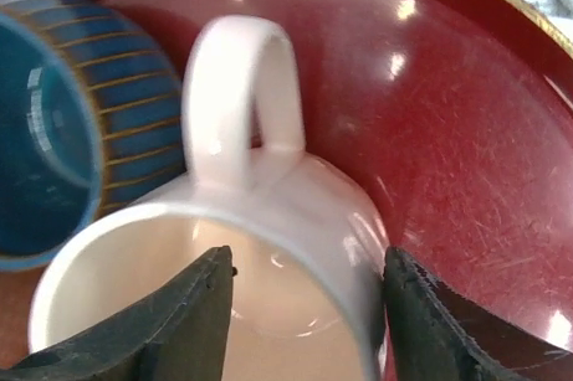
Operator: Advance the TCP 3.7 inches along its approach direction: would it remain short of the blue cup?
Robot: no
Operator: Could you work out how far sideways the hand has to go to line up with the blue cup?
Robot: 3.9 inches to the left
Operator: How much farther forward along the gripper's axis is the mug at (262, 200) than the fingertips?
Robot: 0.3 inches
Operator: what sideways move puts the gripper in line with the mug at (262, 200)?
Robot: 0.4 inches to the left
